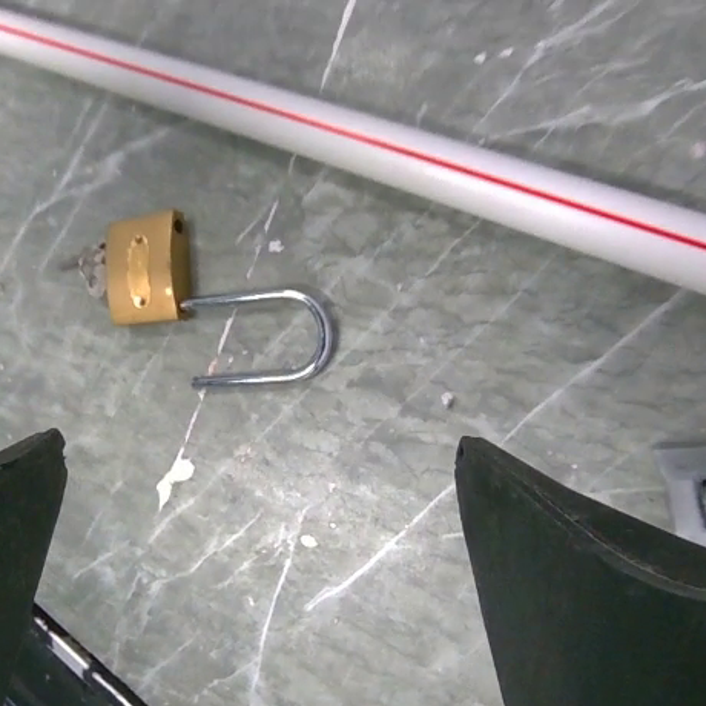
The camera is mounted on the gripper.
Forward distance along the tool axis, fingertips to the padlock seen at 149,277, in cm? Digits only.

17.3

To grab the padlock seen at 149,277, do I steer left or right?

left

